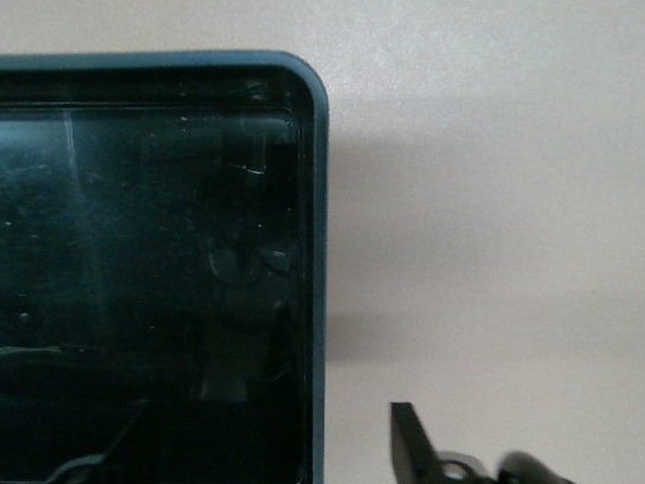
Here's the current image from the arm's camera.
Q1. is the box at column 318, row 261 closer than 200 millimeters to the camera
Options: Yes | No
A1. Yes

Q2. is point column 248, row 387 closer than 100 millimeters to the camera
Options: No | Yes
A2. No

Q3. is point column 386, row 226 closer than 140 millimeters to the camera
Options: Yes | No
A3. No

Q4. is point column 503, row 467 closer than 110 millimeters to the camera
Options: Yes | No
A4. No

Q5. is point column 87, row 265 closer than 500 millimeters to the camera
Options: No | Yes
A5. Yes

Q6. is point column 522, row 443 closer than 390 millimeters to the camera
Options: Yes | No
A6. Yes

